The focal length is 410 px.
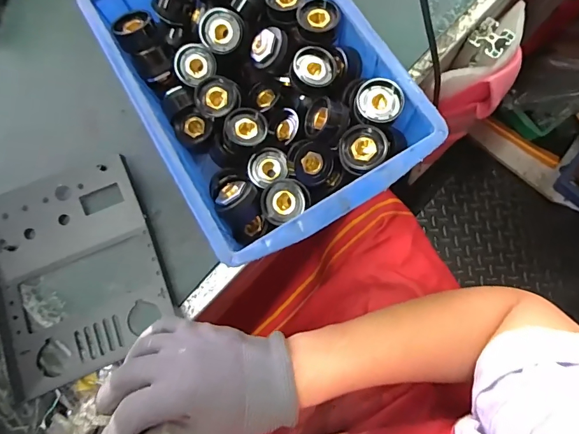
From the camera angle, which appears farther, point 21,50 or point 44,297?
point 21,50

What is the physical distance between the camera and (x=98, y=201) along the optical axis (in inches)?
15.68

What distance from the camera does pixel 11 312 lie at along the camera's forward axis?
0.39 meters

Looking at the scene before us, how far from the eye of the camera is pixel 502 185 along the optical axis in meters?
1.12

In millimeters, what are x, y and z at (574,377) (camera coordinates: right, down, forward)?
(164, 92, 237)

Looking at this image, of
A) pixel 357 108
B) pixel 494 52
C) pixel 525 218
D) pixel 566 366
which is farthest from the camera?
pixel 525 218

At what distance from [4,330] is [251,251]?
0.26 meters

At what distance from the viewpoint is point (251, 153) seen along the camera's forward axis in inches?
14.46

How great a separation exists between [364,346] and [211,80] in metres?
0.26

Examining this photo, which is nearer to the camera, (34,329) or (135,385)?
(135,385)

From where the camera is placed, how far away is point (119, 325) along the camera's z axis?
38.2 centimetres

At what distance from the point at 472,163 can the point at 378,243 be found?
73.0 cm

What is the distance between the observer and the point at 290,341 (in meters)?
0.32

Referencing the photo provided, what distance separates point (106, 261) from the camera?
0.39 m

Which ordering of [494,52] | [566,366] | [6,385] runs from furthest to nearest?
[494,52] > [6,385] > [566,366]

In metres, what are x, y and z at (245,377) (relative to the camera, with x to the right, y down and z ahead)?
(-0.028, 0.104, 0.273)

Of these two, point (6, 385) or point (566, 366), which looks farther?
point (6, 385)

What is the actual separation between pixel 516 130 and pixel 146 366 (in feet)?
3.47

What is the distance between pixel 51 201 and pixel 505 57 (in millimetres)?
508

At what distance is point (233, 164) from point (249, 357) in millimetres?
166

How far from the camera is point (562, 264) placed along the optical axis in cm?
106.3

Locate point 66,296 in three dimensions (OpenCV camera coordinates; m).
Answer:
(-0.208, 0.073, 0.390)

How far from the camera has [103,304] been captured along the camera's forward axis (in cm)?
38.4
